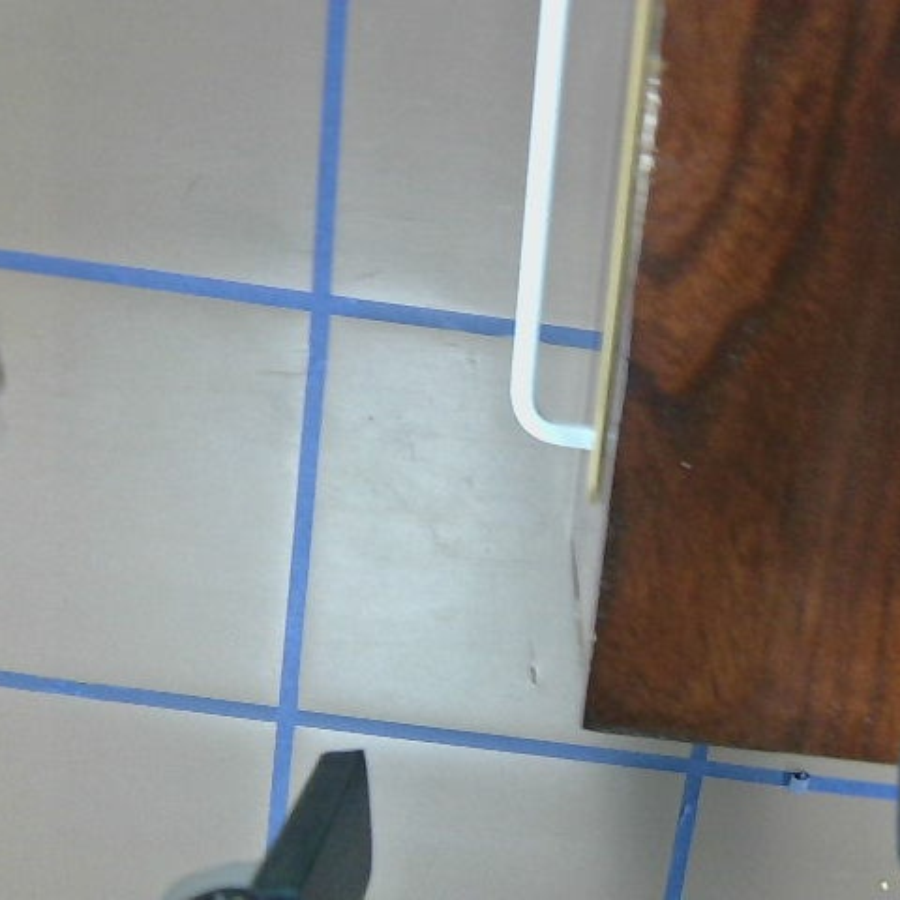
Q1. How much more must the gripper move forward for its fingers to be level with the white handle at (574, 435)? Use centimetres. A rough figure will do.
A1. 16

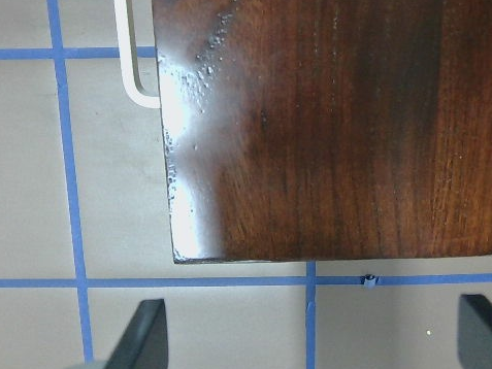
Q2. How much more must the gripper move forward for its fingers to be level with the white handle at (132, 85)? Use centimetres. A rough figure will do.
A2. 14

